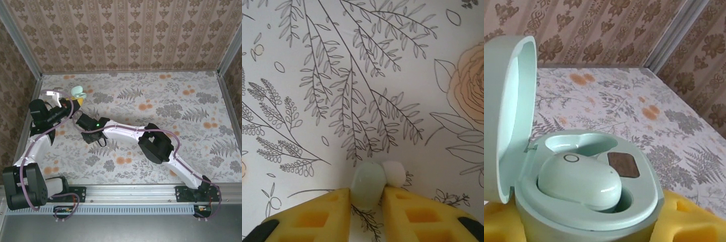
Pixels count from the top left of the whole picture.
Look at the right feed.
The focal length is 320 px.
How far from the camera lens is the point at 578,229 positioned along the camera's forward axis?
0.069 meters

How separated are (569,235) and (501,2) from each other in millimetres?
527

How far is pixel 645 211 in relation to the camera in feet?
0.245

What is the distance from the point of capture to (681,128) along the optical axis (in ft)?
2.492

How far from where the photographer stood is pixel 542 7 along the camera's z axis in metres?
0.577

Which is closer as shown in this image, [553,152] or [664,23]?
[553,152]

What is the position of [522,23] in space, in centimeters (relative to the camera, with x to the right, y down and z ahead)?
(-15.7, -18.5, 57.5)

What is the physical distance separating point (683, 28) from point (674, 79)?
0.155 metres

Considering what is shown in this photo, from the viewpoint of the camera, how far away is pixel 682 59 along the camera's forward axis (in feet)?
3.154

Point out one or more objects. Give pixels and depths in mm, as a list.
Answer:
- charging case [591,223]: 69 mm
- seated earbud [578,183]: 76 mm
- lid [494,118]: 61 mm
- empty well [587,143]: 109 mm

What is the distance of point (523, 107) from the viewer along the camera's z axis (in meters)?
0.110

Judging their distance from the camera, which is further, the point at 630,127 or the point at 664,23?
the point at 664,23

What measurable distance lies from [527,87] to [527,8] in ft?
1.644

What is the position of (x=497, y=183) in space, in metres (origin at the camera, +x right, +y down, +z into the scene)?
(-0.024, 0.014, 0.069)

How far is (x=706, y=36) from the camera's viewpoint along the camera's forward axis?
0.906m

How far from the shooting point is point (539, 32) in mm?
619

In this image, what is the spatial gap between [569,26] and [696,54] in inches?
17.20

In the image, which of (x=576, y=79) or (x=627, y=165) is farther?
(x=576, y=79)
